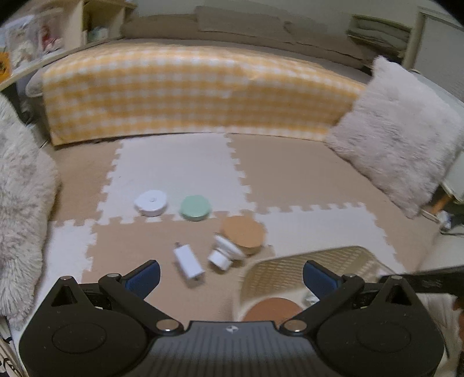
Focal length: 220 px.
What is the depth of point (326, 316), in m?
0.06
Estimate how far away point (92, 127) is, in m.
0.46
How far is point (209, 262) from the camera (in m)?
0.31
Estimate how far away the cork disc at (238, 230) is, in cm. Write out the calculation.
Actual size: about 6.6 cm
Edge pixels: (222, 227), (263, 235)
Apparent size = sqrt((263 - 222)^2 + (235 - 227)^2) = 42 px
Distance = focal length * actual size / apparent size = 220 * 6.6 / 42 = 34.6 cm
